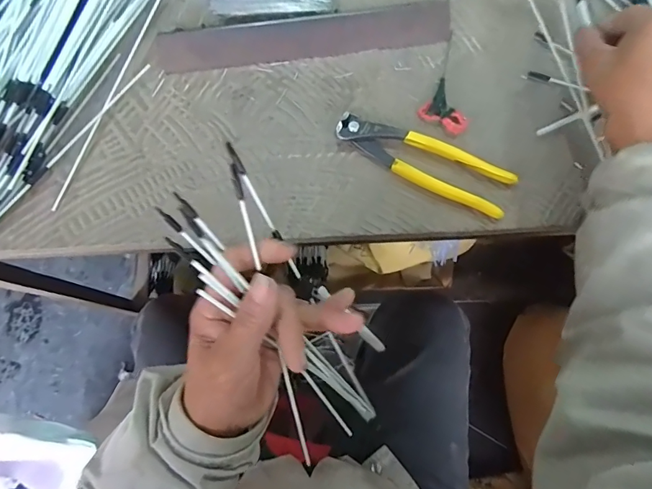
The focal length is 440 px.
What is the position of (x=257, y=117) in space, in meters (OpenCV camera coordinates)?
(-0.066, -0.122, 0.419)

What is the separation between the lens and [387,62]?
0.437 metres

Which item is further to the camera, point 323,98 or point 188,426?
point 323,98

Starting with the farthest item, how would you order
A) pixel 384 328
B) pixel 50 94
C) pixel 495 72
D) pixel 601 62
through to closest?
pixel 384 328 → pixel 495 72 → pixel 50 94 → pixel 601 62

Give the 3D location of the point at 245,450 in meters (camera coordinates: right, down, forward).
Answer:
(-0.052, 0.134, 0.284)

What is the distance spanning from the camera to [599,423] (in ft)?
0.909

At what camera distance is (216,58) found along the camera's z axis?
43.4 centimetres

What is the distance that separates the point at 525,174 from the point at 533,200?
27 millimetres

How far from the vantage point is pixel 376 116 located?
0.419 metres

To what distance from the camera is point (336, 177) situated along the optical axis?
0.401 m

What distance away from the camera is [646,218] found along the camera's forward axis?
299 mm

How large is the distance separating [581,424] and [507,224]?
16.8cm

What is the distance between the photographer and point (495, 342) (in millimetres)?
1115

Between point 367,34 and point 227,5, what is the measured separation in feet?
0.487

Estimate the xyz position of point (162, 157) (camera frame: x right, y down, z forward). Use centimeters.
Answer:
(-15.3, -8.2, 40.8)

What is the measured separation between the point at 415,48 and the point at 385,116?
0.086m

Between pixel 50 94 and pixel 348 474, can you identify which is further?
pixel 348 474

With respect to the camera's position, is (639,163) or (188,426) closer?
(188,426)

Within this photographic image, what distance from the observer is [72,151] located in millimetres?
403

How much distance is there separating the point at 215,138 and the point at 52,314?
1.074m

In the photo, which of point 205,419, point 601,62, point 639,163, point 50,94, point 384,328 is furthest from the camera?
point 384,328

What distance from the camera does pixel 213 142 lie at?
41.3 centimetres

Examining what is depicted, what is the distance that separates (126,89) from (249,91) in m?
0.118
